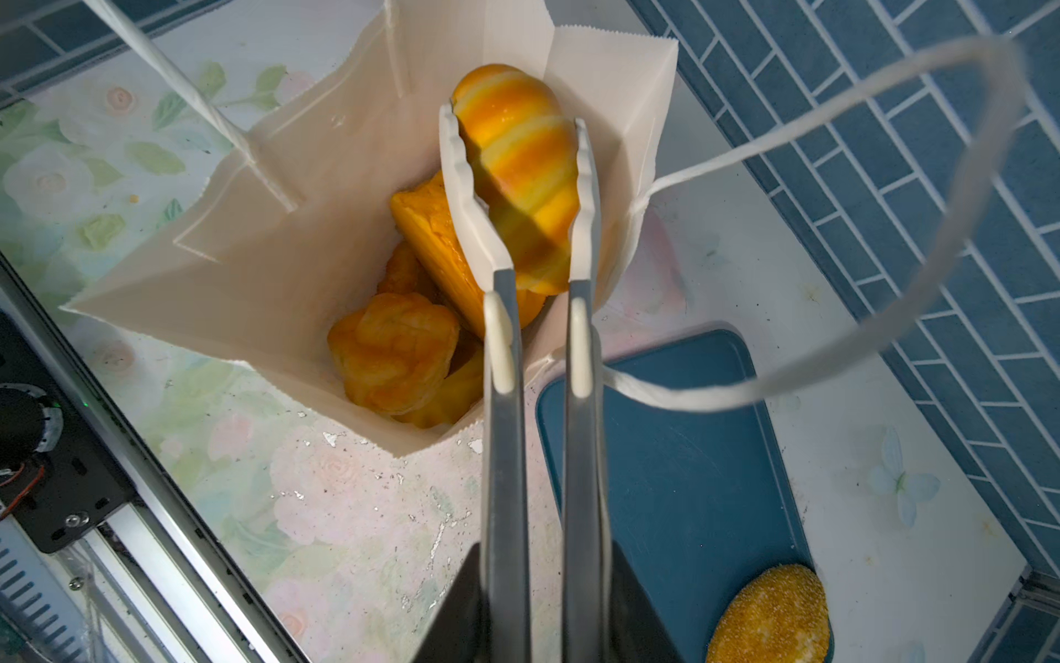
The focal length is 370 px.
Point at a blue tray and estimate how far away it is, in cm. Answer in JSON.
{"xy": [704, 519], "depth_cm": 41.9}
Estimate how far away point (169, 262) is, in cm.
13.4
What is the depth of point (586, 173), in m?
0.145
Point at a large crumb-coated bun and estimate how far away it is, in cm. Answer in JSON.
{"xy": [774, 620], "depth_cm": 37.0}
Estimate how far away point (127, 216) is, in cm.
35.7
